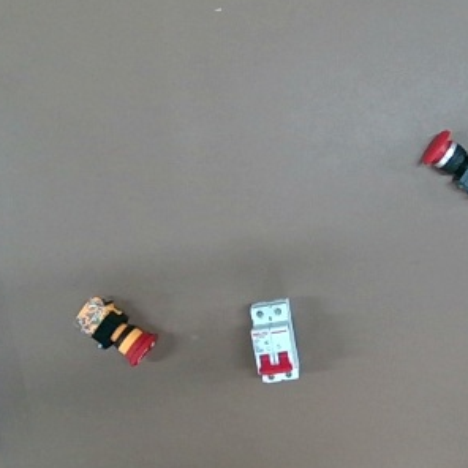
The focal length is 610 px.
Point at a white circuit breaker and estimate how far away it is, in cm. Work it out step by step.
Location: (272, 337)
Endpoints: (267, 302), (280, 381)
Size in pixels = √((280 − 267)² + (381 − 302)²) = 80 px
Actual size ≈ 7.6 cm
Distance from the camera = focal length × actual size / size in pixels = 610 × 7.6 / 80 = 58.0 cm
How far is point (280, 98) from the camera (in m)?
0.602
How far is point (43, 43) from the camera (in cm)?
59.7
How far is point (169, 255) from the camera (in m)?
0.629
